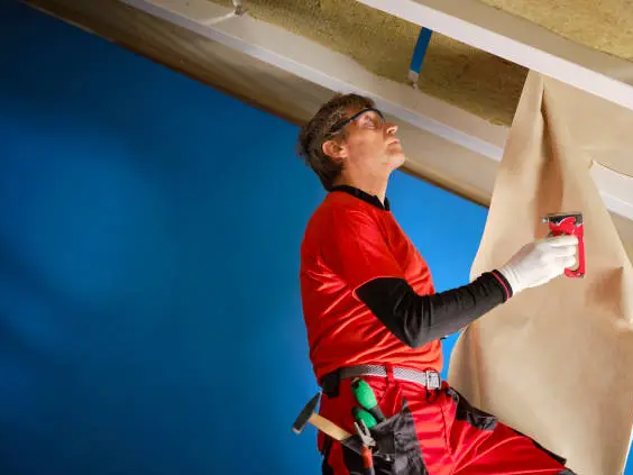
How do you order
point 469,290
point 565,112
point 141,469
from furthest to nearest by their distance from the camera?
point 141,469 > point 565,112 > point 469,290

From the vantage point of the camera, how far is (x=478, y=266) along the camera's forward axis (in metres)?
1.43

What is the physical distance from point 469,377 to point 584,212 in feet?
1.60

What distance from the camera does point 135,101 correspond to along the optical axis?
194cm

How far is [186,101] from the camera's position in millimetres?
1935

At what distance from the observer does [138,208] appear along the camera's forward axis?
1.86 m

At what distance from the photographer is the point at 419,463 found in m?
1.12

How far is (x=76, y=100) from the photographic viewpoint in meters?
1.93

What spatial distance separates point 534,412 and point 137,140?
4.41 ft

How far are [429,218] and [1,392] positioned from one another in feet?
4.28

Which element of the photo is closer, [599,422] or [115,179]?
[599,422]

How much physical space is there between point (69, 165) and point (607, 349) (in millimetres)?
1525

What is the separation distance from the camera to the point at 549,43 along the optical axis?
3.50ft

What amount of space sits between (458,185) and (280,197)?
552 millimetres

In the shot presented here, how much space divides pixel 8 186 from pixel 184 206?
1.69ft

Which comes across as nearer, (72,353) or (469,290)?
(469,290)

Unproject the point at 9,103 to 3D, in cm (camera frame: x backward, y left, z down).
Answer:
(-191, 93, -40)

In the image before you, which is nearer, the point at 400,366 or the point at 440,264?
the point at 400,366

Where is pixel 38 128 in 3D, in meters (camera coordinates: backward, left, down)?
(-1.89, 0.83, -0.33)

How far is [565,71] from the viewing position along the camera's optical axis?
107 centimetres

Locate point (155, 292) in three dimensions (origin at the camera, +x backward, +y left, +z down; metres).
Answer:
(-1.80, 0.46, 0.16)

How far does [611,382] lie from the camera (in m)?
1.29

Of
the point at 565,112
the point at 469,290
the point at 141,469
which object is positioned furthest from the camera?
the point at 141,469
